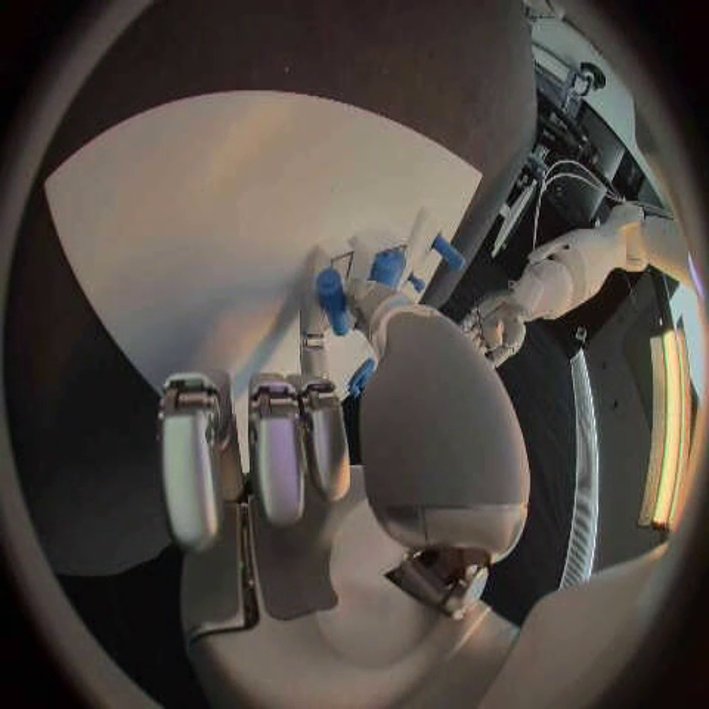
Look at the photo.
> What's the camera depth reading for the board at x=223, y=207?
(A) 3.4 centimeters (B) 6.7 centimeters
(B) 6.7 centimeters
> What's the camera depth reading for the surface at x=254, y=149?
(A) 3.0 centimeters (B) 6.1 centimeters
(B) 6.1 centimeters
> What's the camera depth reading for the surface at x=226, y=290?
(A) 56.3 centimeters (B) 16.8 centimeters (C) 9.2 centimeters (D) 30.8 centimeters
(C) 9.2 centimeters
> What's the camera depth reading for the surface at x=263, y=276?
(A) 5.6 centimeters (B) 10.6 centimeters (C) 1.6 centimeters (D) 3.0 centimeters
(B) 10.6 centimeters
> What's the camera depth reading for the surface at x=216, y=309?
(A) 15.1 centimeters (B) 3.6 centimeters (C) 9.3 centimeters (D) 5.8 centimeters
(C) 9.3 centimeters
